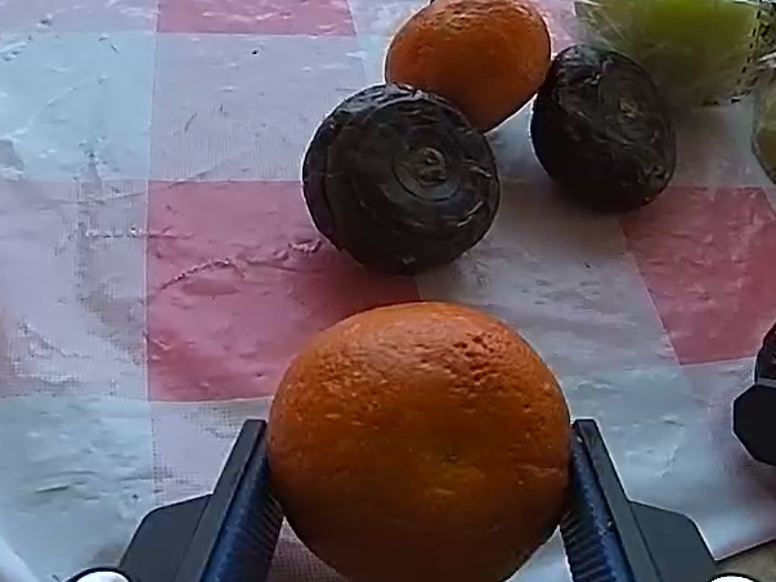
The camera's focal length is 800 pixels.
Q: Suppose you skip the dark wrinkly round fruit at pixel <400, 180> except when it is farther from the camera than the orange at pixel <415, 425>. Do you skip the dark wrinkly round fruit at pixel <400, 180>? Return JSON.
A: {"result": "no"}
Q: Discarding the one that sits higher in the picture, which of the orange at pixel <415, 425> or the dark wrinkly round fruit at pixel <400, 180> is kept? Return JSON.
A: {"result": "the orange"}
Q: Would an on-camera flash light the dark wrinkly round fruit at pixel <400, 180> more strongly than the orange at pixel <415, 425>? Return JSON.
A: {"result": "no"}
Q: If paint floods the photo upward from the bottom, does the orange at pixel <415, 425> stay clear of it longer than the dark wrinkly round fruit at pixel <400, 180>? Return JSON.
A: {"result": "no"}
